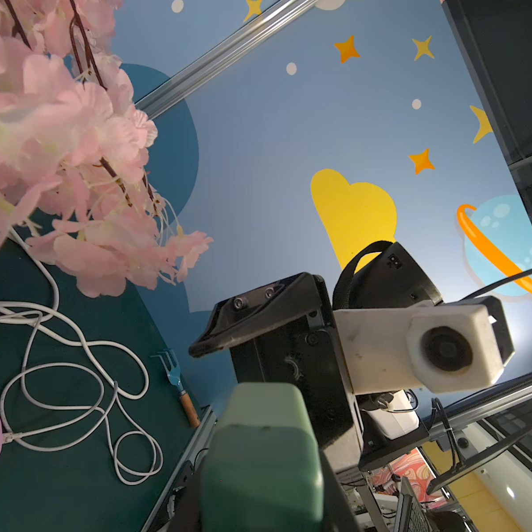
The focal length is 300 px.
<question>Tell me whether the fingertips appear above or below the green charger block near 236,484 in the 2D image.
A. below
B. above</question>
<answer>B. above</answer>
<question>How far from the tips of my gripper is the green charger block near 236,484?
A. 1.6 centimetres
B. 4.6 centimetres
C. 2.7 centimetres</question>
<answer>C. 2.7 centimetres</answer>
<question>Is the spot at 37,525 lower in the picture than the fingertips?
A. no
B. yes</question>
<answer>B. yes</answer>
